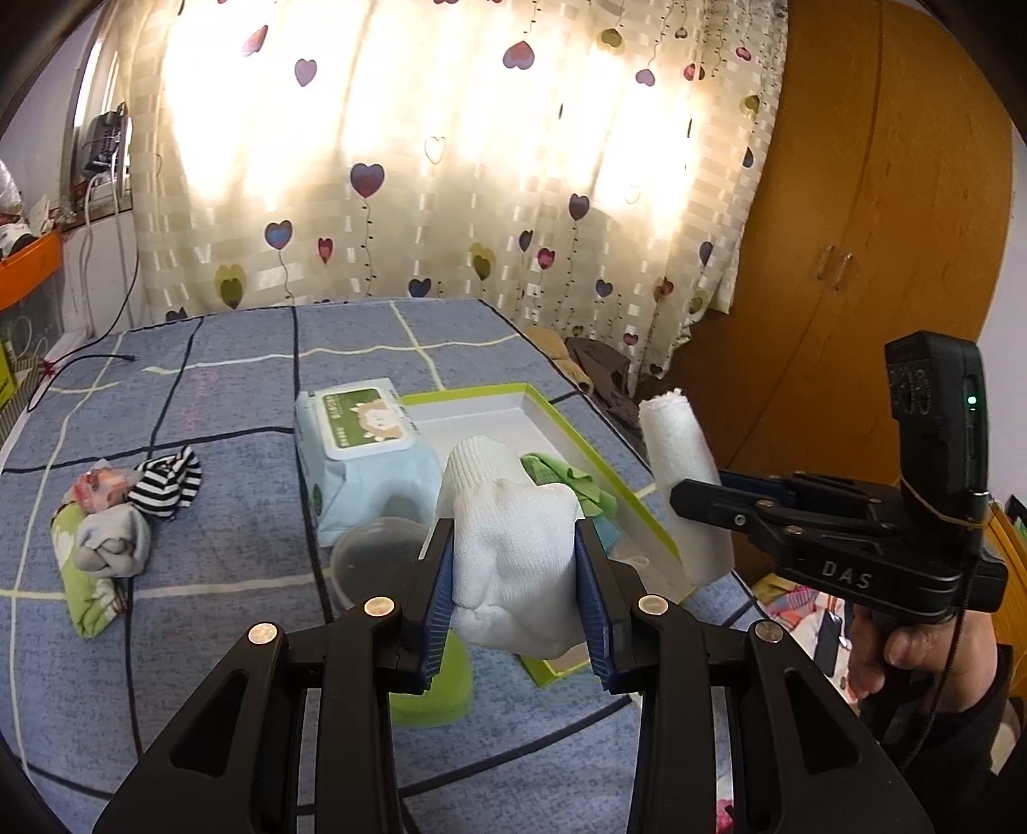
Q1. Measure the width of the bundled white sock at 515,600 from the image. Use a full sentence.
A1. To fit around the bundled white sock at 515,600, the fingers should spread 3.3cm.

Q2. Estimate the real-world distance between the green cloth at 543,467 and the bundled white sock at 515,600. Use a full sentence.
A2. The 3D distance between the green cloth at 543,467 and the bundled white sock at 515,600 comes to 22.7cm.

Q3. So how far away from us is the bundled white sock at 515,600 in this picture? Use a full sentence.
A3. As far as I can tell, the bundled white sock at 515,600 is 10.2cm from the camera.

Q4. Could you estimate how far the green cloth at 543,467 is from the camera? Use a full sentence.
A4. The distance between the lens and the green cloth at 543,467 is 32.7cm.

